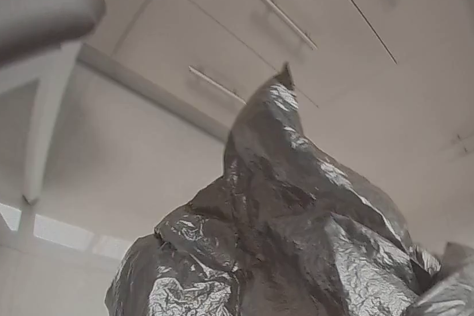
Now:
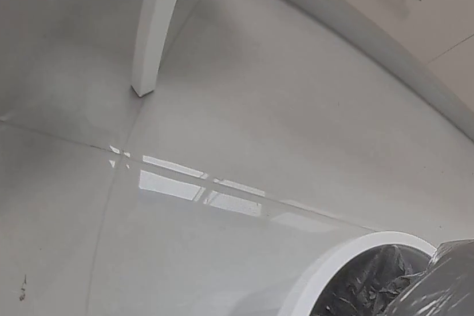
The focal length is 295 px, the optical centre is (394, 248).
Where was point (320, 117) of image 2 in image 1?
[168, 202]
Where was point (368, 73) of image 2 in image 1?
[216, 154]
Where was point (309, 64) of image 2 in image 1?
[161, 156]
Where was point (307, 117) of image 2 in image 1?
[157, 203]
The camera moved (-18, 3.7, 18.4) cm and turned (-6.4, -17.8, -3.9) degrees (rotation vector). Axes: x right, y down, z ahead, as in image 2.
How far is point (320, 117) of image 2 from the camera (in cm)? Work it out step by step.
In image 1: (168, 202)
Lens distortion: too large to triangulate
Depth ≈ 51.8 cm
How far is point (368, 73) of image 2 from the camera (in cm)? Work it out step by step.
In image 1: (216, 154)
Lens distortion: too large to triangulate
Depth ≈ 64.6 cm
